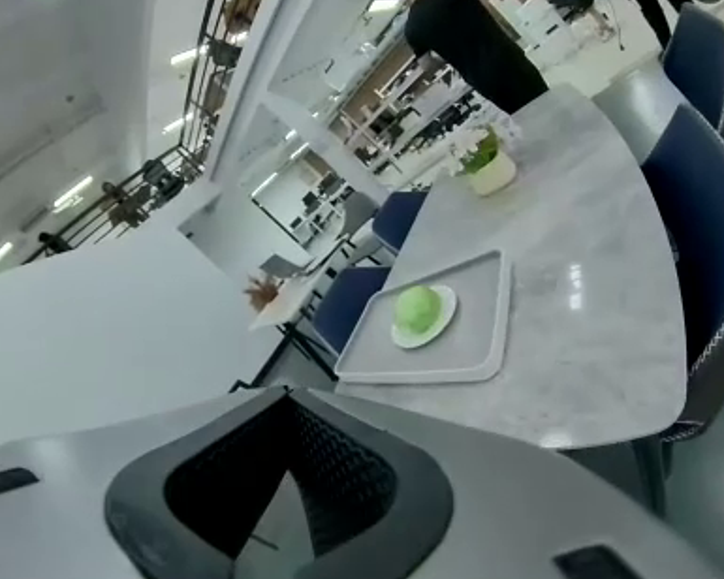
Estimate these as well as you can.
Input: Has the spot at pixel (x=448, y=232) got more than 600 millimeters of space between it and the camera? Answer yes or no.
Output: Yes.
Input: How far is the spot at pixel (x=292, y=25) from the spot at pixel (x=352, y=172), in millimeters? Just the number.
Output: 1794
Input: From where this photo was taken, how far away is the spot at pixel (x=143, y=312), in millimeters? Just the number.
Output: 2351
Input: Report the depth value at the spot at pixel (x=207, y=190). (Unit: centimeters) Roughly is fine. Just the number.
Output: 459
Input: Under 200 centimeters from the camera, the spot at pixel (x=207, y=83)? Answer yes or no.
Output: No.
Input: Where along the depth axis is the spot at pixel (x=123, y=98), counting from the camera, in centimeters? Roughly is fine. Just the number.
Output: 365
